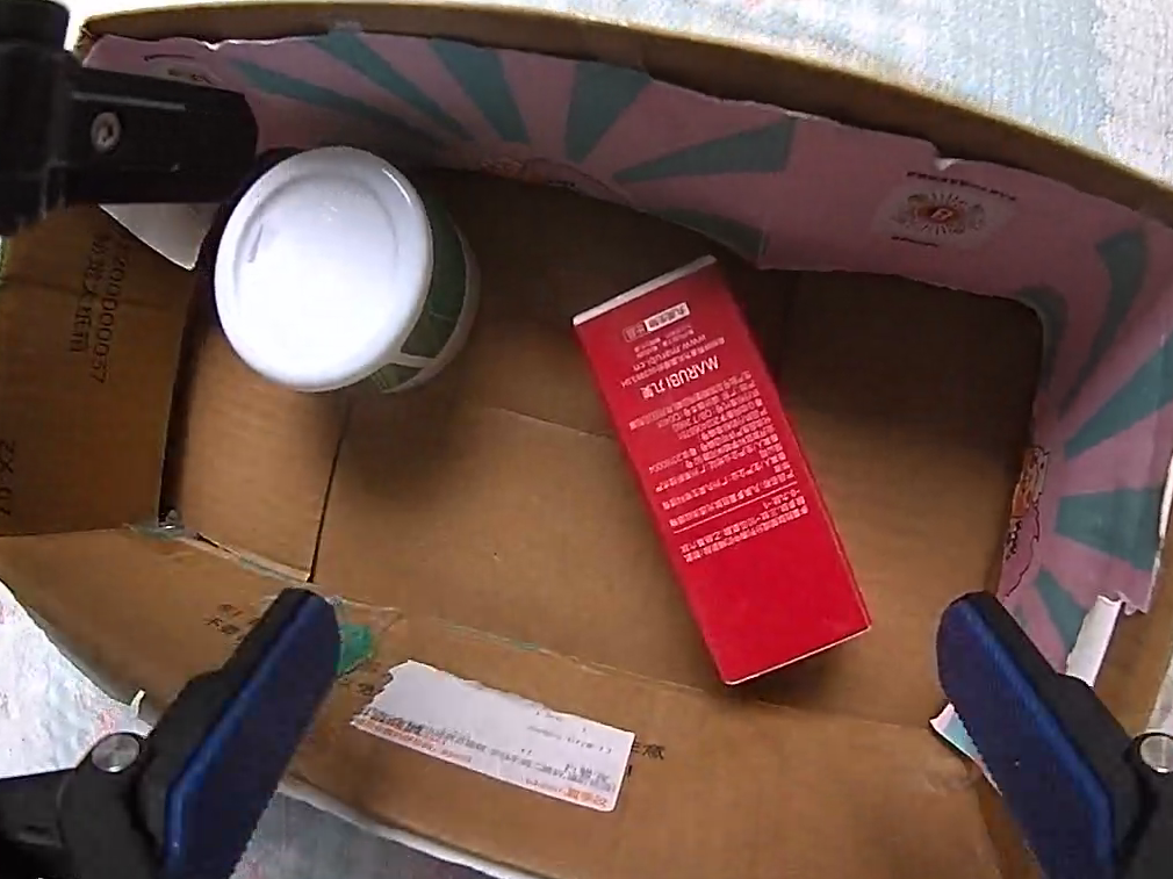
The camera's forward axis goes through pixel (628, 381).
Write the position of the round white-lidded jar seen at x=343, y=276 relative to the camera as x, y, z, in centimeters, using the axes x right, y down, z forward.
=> -7.7, -3.2, 17.9
